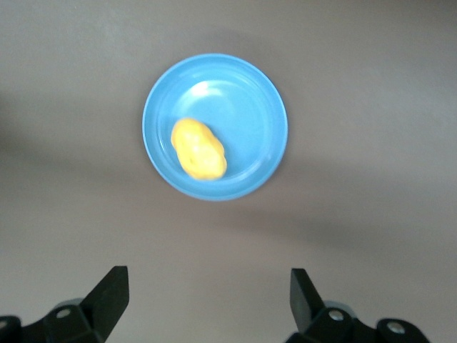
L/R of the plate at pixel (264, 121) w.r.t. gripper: right
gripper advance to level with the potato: 20.1 centimetres
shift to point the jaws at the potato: left by 2.8 centimetres; up by 6.6 centimetres
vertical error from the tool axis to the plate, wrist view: up by 10.4 centimetres
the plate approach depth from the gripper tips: 23.8 centimetres
